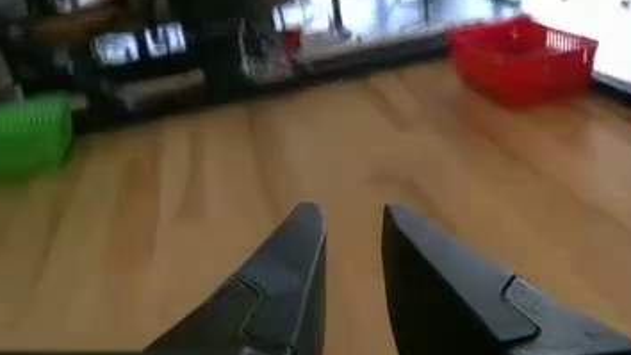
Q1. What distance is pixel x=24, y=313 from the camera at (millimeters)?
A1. 405 mm

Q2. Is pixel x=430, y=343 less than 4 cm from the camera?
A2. no

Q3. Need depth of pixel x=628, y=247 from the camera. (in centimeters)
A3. 37.0 cm

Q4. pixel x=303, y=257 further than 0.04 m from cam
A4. yes

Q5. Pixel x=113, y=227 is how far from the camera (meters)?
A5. 0.494 m

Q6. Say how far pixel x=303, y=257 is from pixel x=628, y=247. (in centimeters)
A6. 35.1 cm

